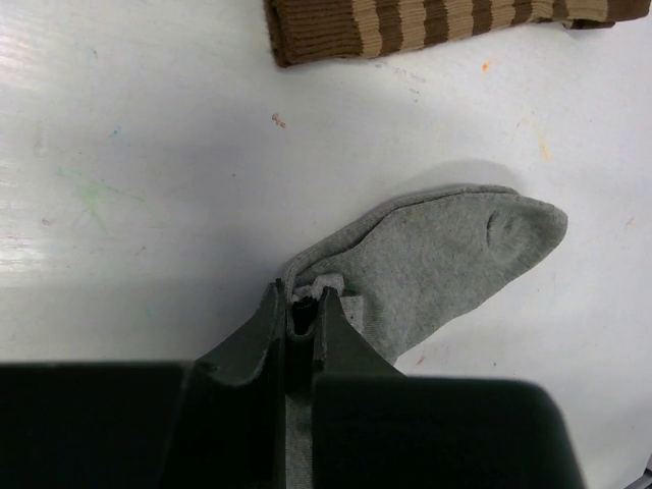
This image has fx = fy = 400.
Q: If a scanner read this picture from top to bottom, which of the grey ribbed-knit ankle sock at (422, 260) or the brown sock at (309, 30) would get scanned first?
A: The brown sock.
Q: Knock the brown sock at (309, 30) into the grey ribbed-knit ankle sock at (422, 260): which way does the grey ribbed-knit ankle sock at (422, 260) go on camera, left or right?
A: Right.
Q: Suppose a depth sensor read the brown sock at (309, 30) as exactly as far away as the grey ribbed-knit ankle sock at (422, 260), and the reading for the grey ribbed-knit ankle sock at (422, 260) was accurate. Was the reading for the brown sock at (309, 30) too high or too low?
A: Too high.
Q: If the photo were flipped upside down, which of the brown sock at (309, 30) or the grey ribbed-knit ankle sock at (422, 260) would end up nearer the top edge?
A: The grey ribbed-knit ankle sock.
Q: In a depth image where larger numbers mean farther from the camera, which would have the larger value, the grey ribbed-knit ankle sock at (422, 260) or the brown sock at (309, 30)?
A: The grey ribbed-knit ankle sock.
